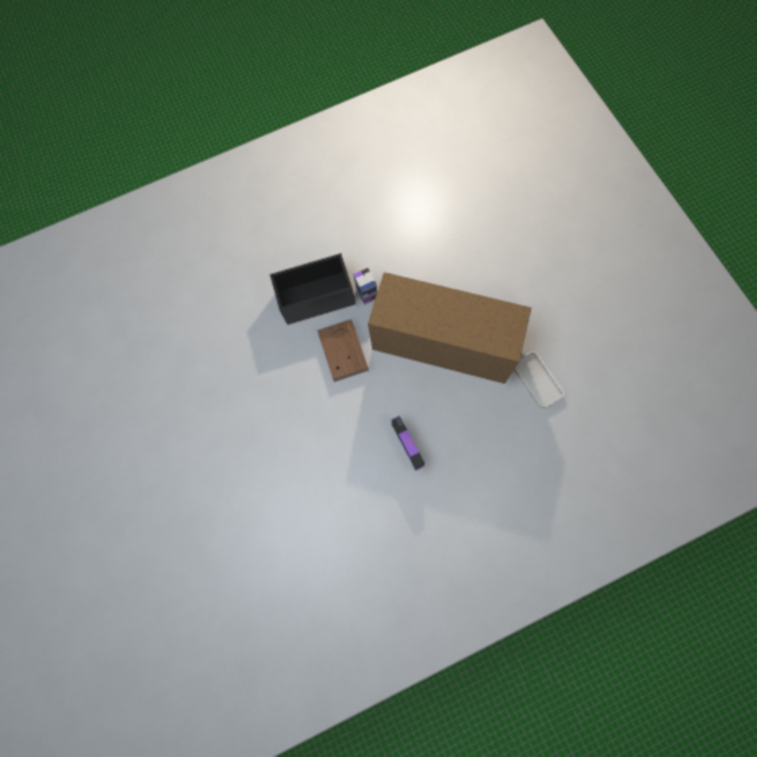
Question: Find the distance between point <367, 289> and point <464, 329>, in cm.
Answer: 21.1

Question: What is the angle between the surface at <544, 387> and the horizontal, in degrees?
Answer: 0

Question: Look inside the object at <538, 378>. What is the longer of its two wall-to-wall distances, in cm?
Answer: 9.4

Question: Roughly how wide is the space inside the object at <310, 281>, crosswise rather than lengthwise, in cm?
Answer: 6.5

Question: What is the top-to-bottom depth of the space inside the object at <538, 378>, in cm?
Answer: 0.8

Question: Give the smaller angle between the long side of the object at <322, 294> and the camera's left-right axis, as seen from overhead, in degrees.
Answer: 17

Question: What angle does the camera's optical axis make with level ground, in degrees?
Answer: 74

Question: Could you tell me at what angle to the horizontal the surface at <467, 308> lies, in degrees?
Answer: 0

